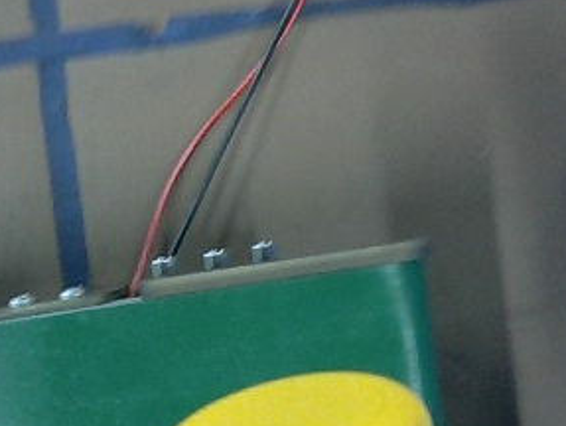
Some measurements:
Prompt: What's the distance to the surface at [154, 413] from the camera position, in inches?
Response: 10.0 inches.

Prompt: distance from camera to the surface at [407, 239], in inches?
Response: 12.8 inches.

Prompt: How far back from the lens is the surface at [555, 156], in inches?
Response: 12.8 inches.

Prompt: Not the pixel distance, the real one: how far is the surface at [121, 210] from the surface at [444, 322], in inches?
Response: 4.8 inches.

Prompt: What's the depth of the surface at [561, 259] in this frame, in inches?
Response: 12.8 inches.

